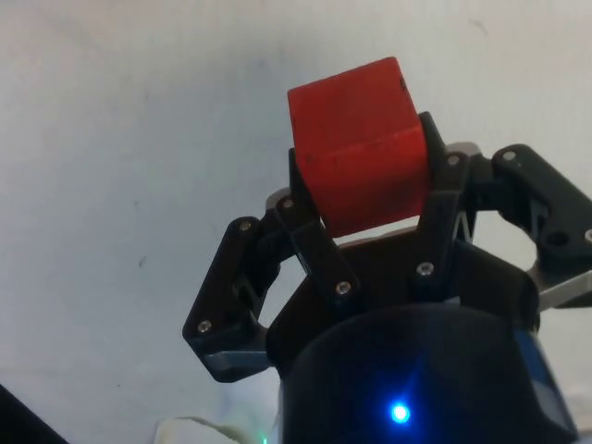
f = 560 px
* **camera range to the spot at pixel (x=58, y=252):** 497 millimetres.
* **the spot at pixel (x=37, y=271) z distance from camera:** 512 millimetres.
* **depth reading for the spot at pixel (x=138, y=234):** 487 millimetres.
* **spatial distance the spot at pixel (x=58, y=252) to the spot at pixel (x=486, y=120):** 373 millimetres.
